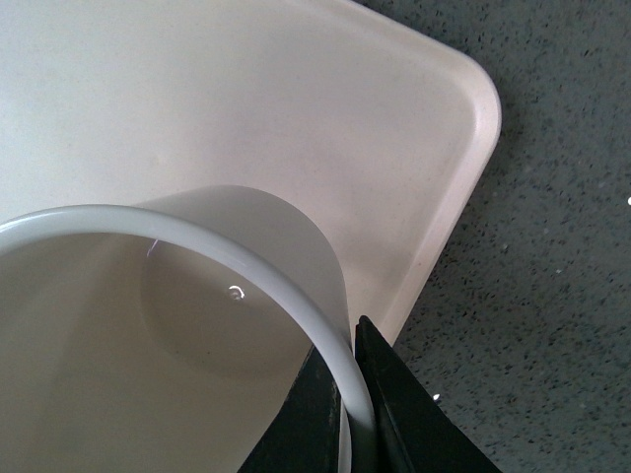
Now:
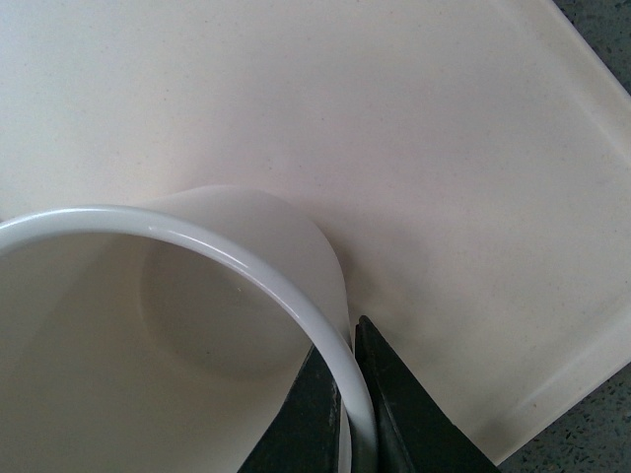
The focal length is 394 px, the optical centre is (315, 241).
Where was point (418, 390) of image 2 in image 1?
on the gripper
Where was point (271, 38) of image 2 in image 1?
[126, 73]
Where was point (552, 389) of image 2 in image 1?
[430, 247]
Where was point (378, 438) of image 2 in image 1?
on the gripper
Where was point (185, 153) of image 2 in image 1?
[98, 175]
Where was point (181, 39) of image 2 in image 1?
[67, 98]
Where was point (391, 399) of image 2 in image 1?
on the gripper
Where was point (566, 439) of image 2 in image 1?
[466, 285]
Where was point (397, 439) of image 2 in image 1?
on the gripper
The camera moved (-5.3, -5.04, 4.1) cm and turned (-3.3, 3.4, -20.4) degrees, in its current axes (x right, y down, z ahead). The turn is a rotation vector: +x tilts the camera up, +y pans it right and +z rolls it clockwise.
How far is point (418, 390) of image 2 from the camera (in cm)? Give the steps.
Match in image 1: it moves with the camera, so can't triangulate
Estimated depth ~ 7.2 cm
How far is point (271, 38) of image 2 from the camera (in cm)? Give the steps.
Match in image 1: (126, 73)
Lens distortion: small
Without the rotation = (126, 73) rotated by (3.3, -3.4, 20.4) degrees = (170, -23)
Disparity in x = 170 - 271 = -101 px
Pixels from centre = 170 - 315 = -145 px
Depth = (focal length * move right - pixels from centre * move ahead) / disparity = (394 * (-5.3) - (-145) * 4.1) / (-101) = (-2088.2 - (-594.5)) / (-101) = -1493.7 / (-101) = 14.8 cm
